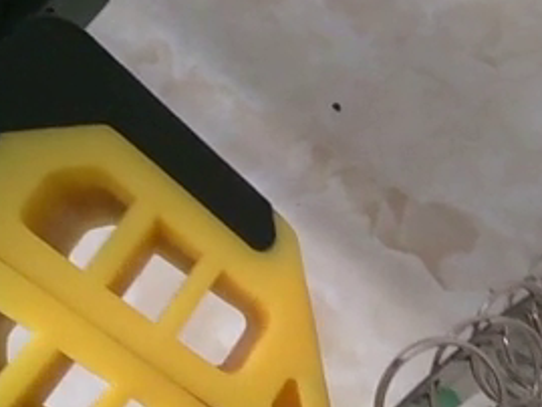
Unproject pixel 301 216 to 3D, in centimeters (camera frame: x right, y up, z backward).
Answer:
(1.2, -0.5, -29.9)

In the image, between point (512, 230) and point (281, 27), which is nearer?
point (512, 230)

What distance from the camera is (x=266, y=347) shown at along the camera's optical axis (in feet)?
0.34

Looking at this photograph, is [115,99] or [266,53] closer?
[115,99]

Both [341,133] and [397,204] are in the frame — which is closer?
[397,204]

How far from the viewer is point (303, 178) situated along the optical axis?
0.31m

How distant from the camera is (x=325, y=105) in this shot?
0.32 meters

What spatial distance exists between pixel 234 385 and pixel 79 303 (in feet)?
0.07

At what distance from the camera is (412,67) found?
0.32 meters

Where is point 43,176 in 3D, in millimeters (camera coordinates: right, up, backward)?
(-25, 3, -92)

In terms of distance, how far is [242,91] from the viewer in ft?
1.09

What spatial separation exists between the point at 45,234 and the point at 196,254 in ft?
0.06

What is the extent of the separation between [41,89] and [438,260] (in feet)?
0.68

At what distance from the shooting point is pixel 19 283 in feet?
0.30

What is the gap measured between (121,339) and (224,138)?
234 millimetres

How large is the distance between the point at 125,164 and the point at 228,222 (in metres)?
0.01

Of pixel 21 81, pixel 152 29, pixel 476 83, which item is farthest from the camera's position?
pixel 152 29

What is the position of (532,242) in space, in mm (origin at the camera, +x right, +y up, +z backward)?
(92, -14, -270)

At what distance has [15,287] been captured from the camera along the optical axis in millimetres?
91

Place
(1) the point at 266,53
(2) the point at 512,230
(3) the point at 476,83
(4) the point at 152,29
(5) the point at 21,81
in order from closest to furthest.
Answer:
(5) the point at 21,81, (2) the point at 512,230, (3) the point at 476,83, (1) the point at 266,53, (4) the point at 152,29

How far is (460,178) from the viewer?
0.29 meters

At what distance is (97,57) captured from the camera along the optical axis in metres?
0.09
